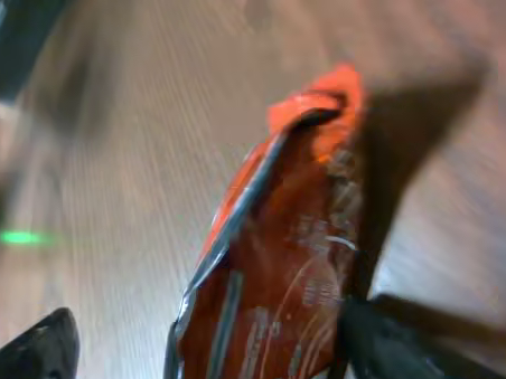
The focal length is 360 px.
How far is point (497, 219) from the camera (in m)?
0.07
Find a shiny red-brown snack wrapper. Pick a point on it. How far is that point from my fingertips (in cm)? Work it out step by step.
Where the fingertips would meet: at (207, 333), depth ≈ 9.5 cm
Shiny red-brown snack wrapper: at (252, 333), depth ≈ 7.8 cm
Ahead = object depth − fingertip depth = 7.8 − 9.5 = -1.7 cm
Right of the fingertips ≈ 1.0 cm
Down from the fingertips ≈ -0.6 cm
Total distance = √(ahead² + right² + down²) = √((-1.7)² + 1.0² + (-0.6)²) = 2.1 cm
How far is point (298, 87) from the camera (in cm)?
11.2
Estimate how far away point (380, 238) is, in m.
0.09
